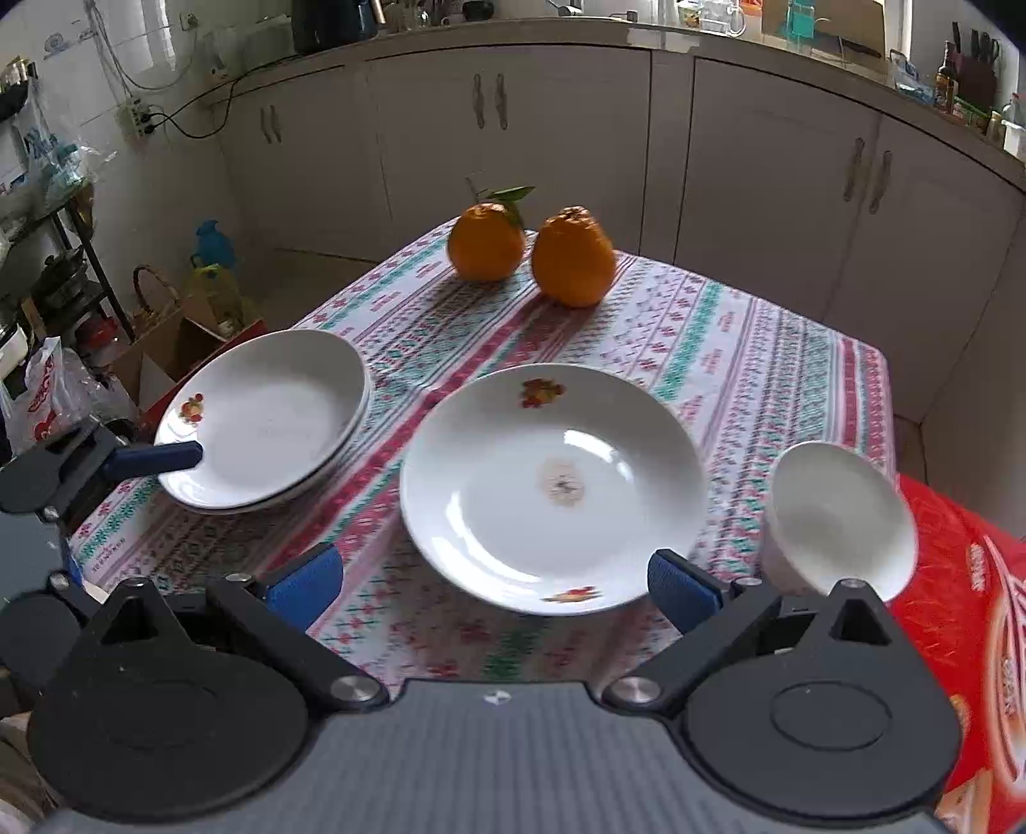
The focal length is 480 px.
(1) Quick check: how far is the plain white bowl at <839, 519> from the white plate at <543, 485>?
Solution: 19.8 centimetres
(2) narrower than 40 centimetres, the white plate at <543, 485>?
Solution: yep
